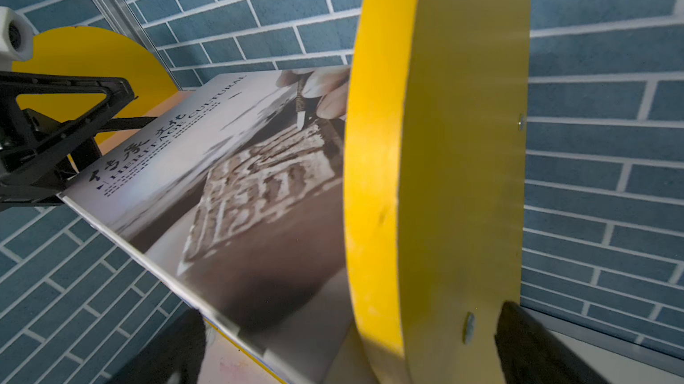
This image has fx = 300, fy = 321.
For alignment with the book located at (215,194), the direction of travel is left.
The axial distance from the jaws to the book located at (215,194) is 7 cm.
